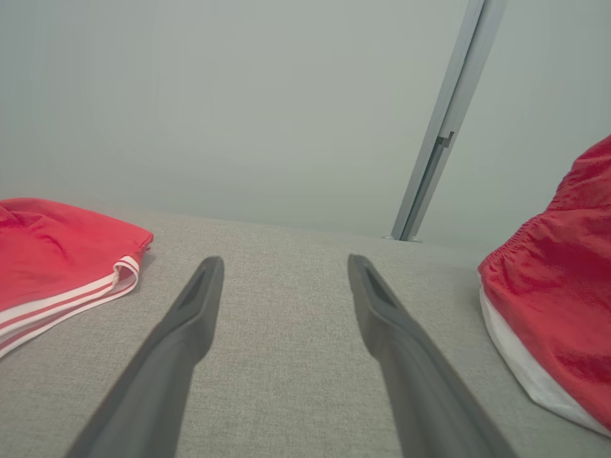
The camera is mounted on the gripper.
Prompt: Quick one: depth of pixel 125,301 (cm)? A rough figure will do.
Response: approx. 26 centimeters

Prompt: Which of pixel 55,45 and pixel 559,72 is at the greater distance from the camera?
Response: pixel 559,72

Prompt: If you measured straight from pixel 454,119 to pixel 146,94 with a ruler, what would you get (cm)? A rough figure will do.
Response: approx. 64 centimeters

